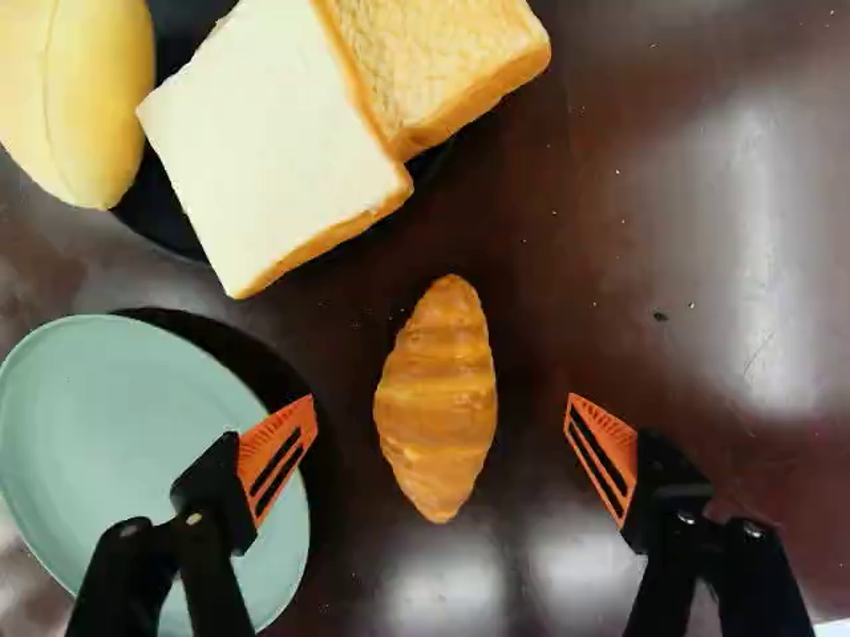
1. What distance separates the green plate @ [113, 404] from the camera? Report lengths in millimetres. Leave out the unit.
216
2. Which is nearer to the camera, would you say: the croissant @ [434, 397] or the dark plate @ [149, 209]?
croissant
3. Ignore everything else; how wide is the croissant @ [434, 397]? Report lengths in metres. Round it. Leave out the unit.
0.06
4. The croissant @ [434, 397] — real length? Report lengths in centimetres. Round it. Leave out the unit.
14
